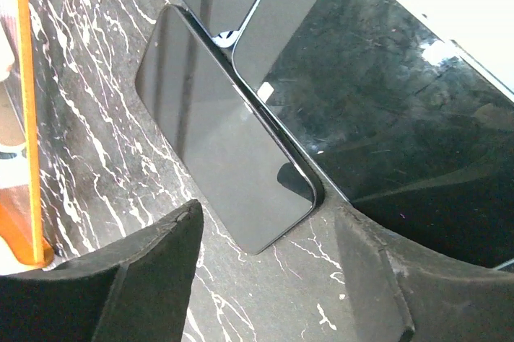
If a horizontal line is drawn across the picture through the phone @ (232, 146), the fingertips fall below it.
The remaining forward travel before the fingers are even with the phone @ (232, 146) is 0.048 meters.
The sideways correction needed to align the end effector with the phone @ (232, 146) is 0.021 meters to the left.
